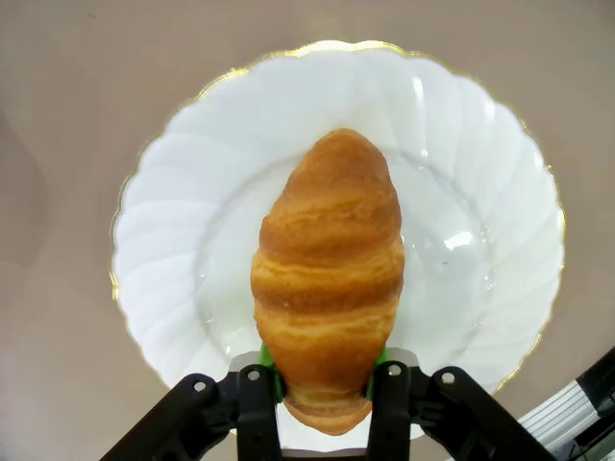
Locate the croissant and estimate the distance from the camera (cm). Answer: (327, 279), 10.9 centimeters
